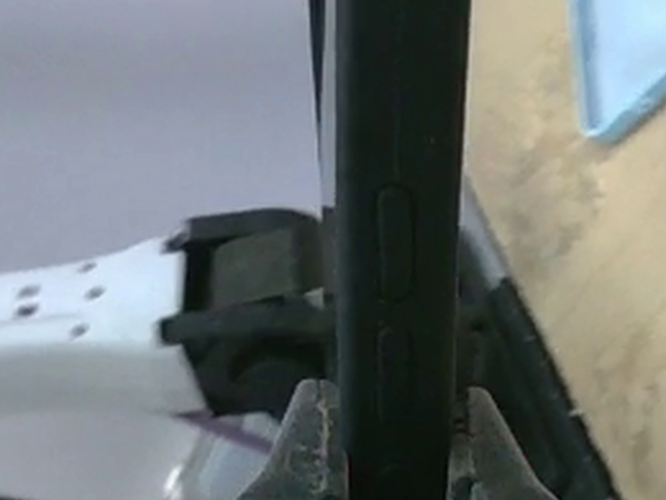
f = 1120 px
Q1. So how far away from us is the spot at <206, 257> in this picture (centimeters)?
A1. 48 centimeters or so.

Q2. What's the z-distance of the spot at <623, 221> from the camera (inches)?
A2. Roughly 18 inches from the viewpoint.

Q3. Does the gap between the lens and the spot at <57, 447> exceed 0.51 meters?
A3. Yep

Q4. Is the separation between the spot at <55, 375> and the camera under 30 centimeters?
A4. Nope

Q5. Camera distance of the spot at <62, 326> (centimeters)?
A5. It's about 47 centimeters away.

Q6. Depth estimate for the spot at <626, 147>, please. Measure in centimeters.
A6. Close to 48 centimeters.

